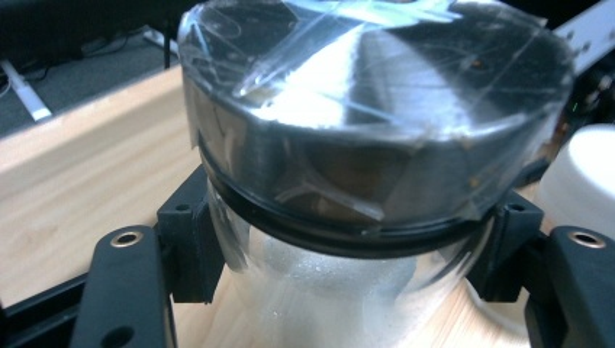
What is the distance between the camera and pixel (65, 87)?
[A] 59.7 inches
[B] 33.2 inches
A
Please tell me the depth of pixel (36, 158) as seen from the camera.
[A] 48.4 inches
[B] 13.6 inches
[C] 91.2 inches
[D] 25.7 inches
B
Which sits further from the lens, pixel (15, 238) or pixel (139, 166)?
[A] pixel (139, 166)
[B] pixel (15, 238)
A
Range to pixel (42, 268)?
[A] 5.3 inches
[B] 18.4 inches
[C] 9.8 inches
C
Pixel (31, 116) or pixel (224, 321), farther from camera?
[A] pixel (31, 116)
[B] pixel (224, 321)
A
